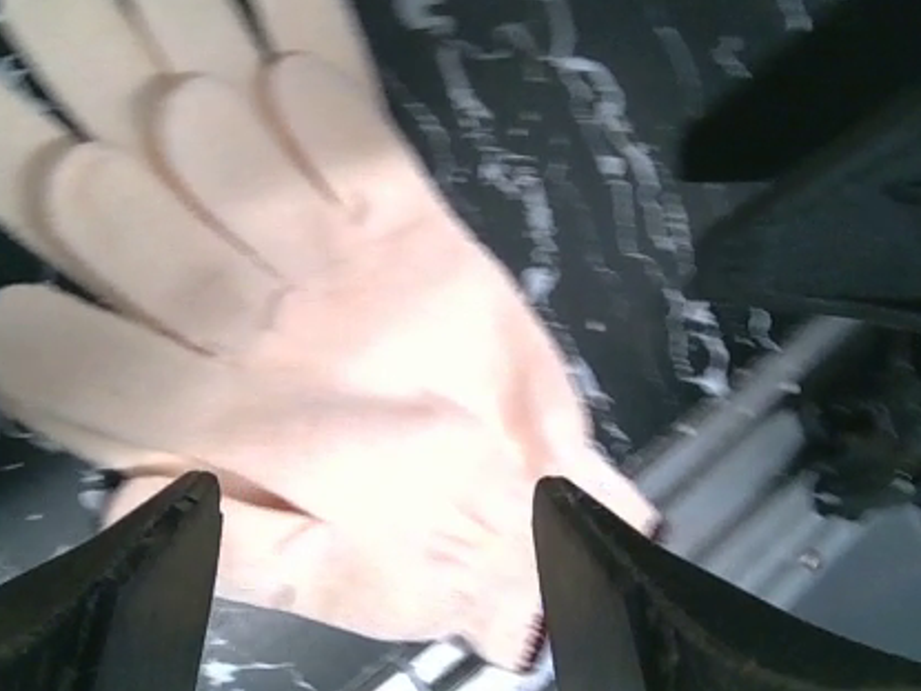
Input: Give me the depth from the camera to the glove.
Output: About 24.2 centimetres from the camera.
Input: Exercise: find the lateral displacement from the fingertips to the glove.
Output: Just about 2.2 centimetres to the left.
